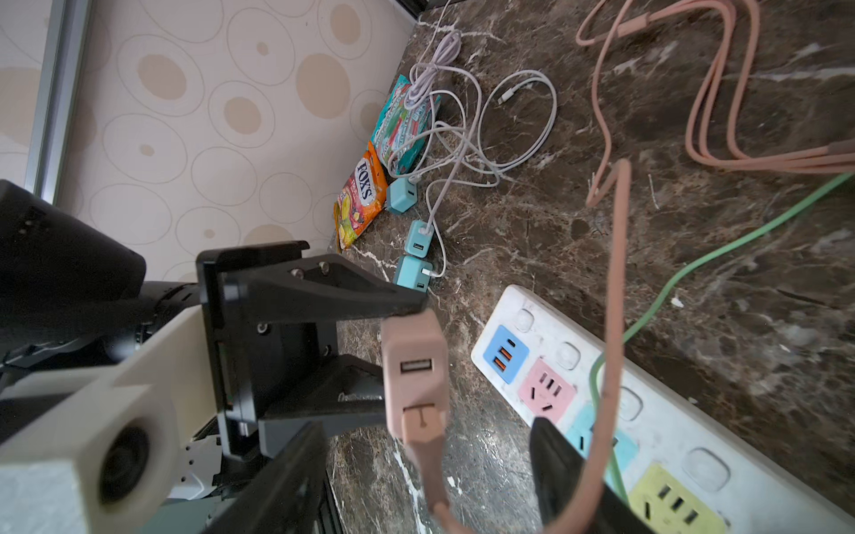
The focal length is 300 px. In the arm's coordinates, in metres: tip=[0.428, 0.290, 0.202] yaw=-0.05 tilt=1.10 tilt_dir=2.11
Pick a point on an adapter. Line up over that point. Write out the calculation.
Adapter: pixel (414, 365)
Spot straight below the gripper: (600, 409)
Offset right in the picture ≈ -0.014 m
Offset up in the picture ≈ 0.020 m
Picture right, in the arm's axes = (cos(yaw), sin(yaw)) = (cos(-0.05), sin(-0.05)) = (0.999, -0.050)
Picture up, in the arm's axes = (-sin(yaw), cos(yaw)) = (0.050, 0.999)
Move = offset right · picture right + offset up · picture up = -0.014 · (0.999, -0.050) + 0.020 · (0.050, 0.999) = (-0.013, 0.021) m
Target = tip + move = (0.428, 0.290) + (-0.013, 0.021) = (0.415, 0.311) m
Length of the move = √((-0.013)² + 0.021²) = 0.025 m
Lined up to begin with (within 0.02 m)? 0.025 ≥ 0.02, so no
